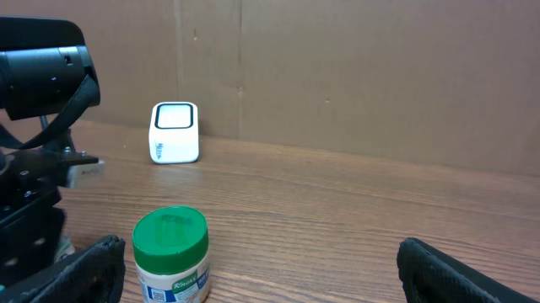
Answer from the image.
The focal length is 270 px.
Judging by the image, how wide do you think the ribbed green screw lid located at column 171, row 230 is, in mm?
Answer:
63 millimetres
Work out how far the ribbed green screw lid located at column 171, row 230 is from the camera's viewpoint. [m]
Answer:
0.247 metres
